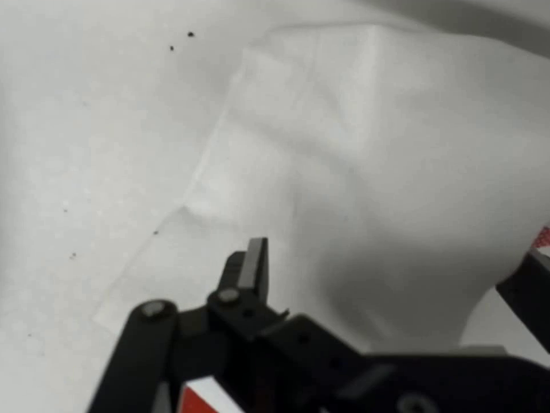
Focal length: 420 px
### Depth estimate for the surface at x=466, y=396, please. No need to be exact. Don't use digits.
seventy-six millimetres

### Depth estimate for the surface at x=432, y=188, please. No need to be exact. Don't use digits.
one hundred sixty millimetres

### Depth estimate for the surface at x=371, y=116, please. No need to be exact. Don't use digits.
one hundred seventy-eight millimetres

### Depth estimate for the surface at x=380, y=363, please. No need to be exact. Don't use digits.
eighty-one millimetres

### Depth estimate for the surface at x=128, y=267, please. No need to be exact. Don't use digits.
two hundred thirteen millimetres

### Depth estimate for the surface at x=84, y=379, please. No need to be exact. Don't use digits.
two hundred twenty-seven millimetres

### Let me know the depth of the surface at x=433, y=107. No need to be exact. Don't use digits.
one hundred sixty-four millimetres

